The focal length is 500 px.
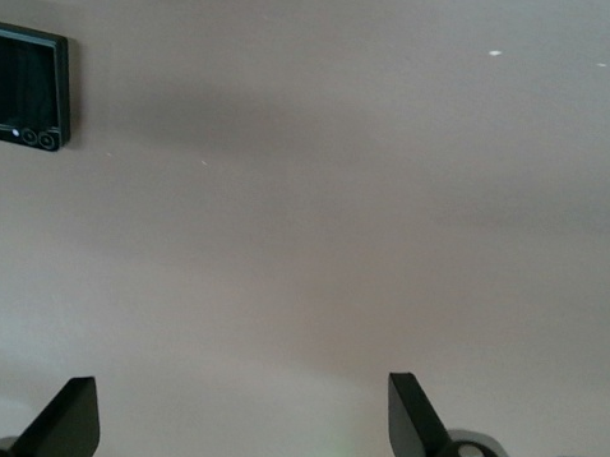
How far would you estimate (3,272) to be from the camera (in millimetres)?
439

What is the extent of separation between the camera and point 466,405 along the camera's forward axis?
0.47 meters

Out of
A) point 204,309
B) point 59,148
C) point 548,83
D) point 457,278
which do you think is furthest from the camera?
point 204,309

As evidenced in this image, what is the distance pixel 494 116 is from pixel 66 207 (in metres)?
0.33

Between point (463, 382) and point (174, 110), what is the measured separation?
0.34m

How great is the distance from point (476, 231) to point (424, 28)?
5.97 inches

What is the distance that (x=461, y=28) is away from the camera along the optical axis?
0.967 ft

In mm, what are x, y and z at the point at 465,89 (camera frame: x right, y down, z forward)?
(101, -88, 314)

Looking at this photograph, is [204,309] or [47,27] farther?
[204,309]

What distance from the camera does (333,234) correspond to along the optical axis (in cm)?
38.2

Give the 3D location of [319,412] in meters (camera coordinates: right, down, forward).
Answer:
(0.013, 0.180, 0.494)

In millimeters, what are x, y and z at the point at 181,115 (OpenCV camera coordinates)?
(-87, -80, 341)

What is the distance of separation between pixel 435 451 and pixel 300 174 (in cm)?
25.9

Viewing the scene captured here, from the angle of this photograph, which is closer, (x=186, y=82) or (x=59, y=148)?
(x=186, y=82)

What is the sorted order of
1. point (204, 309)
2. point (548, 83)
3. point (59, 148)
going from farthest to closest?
point (204, 309) > point (59, 148) > point (548, 83)

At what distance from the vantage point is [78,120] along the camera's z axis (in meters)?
0.35

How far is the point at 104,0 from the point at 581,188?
0.34m

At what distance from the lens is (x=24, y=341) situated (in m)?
0.49

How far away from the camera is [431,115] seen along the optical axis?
0.33 m

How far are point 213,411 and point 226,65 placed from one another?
0.35m

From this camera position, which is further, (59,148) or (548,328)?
(548,328)

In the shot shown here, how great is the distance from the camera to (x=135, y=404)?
0.52 m

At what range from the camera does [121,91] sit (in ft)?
1.10
